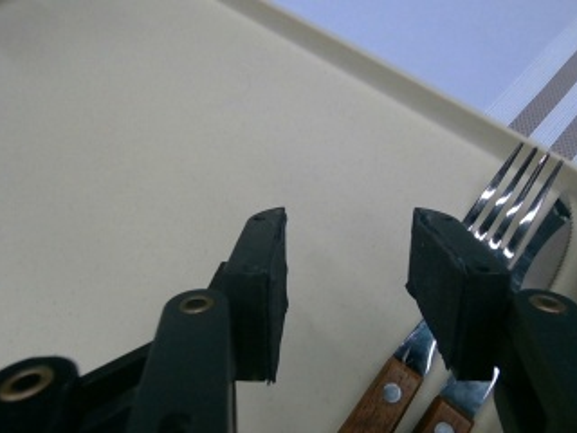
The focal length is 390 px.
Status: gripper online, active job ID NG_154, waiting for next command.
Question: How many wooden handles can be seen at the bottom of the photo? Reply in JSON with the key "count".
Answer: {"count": 2}

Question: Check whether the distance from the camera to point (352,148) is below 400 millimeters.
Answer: yes

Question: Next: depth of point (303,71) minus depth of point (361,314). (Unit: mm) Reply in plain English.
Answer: Compared with point (361,314), point (303,71) is farther from the lens by 74 millimeters.

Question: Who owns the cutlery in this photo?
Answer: I can't tell from the photo who owns the cutlery.

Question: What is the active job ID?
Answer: The job ID is NG_154.

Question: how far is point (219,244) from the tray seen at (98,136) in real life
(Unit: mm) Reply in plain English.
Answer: The distance from the tray seen at (98,136) to point (219,244) is 97 millimeters.

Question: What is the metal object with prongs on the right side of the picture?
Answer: It is a fork with a wooden handle.

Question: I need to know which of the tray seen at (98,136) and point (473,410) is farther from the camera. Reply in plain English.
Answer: Of the two, the tray seen at (98,136) and point (473,410), the farther is the tray seen at (98,136).

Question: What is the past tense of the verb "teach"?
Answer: The past tense of "teach" is "taught".

